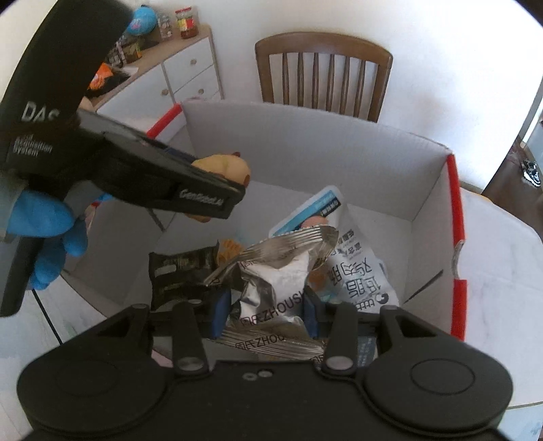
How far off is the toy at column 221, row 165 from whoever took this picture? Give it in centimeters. 19.9 centimeters
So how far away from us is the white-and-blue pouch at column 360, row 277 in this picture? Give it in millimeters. 170 millimeters
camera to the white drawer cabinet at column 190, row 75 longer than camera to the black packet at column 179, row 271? yes
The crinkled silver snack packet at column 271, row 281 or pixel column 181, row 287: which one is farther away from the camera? pixel column 181, row 287
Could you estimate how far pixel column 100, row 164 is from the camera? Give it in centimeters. 8.5 centimeters
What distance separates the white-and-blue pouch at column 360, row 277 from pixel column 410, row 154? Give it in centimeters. 11.9 centimeters
